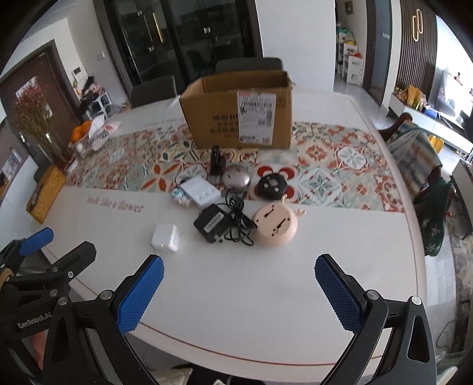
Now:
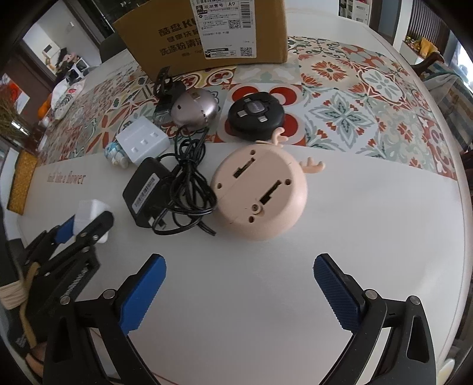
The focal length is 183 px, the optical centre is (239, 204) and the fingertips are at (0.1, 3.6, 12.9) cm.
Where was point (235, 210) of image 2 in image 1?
[265, 231]
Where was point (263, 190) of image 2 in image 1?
[278, 222]
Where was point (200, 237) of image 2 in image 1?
[241, 246]
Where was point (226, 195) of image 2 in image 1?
[260, 224]
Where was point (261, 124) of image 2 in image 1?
[276, 192]
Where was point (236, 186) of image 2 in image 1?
[265, 221]
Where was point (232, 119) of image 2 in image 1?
[260, 187]
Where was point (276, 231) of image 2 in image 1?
[283, 240]
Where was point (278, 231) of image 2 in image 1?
[284, 240]
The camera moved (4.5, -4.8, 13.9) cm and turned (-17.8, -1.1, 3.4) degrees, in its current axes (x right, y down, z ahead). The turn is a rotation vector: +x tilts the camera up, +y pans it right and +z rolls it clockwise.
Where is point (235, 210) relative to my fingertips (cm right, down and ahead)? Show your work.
Same point in image 1: (265, 231)
Lens distortion: small
Without the rotation = (265, 231) rotated by (17.8, 1.1, -3.4) degrees = (269, 172)
Parallax in y = 172 − 210 = -38 px
Pixels from centre = 172 − 204 = -32 px
Depth = (focal length × move down − pixels from centre × move ahead) / parallax = (183 × (-4.8) − (-32) × 13.9) / (-38) = (-878.4 − (-444.8)) / (-38) = -433.6 / (-38) = 11.4 cm
Right of the camera = (x − centre x) × depth / focal length = (235 − 239) × 11.4 / 183 = -0.2 cm
Down from the camera = (y − centre y) × depth / focal length = (210 − 204) × 11.4 / 183 = 0.4 cm
From the fingertips = (right, down, depth) − fingertips = (-0.2, 0.4, 11.4) − (0.1, 3.6, 12.9) = (-0.3, -3.2, -1.5) cm
Between the fingers? no
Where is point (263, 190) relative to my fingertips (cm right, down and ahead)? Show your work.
Same point in image 1: (278, 222)
Lens distortion: too large to triangulate
Depth ≈ 11.5 cm
Right of the camera = (x − centre x) × depth / focal length = (263 − 239) × 11.5 / 183 = 1.5 cm
Down from the camera = (y − centre y) × depth / focal length = (190 − 204) × 11.5 / 183 = -0.9 cm
From the fingertips = (right, down, depth) − fingertips = (1.5, -0.9, 11.5) − (0.1, 3.6, 12.9) = (1.4, -4.5, -1.4) cm
Between the fingers? no
